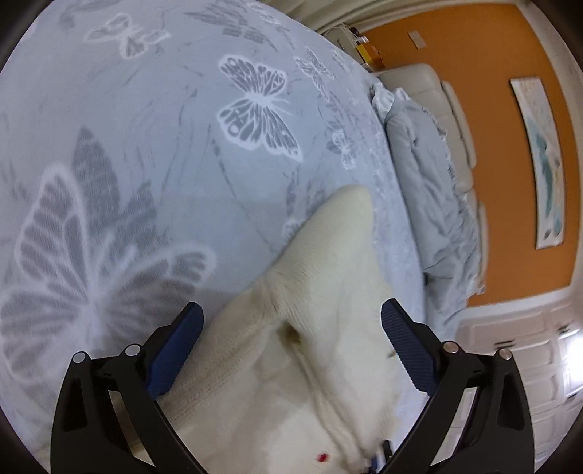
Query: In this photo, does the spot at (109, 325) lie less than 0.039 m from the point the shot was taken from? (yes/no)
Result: No.
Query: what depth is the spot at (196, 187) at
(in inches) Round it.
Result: 5 in.
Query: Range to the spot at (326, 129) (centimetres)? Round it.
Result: 28 cm.
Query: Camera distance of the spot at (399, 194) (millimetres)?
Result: 608 mm.
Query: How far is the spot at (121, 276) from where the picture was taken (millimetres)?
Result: 85 mm.
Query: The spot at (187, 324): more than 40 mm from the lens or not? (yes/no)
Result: Yes.
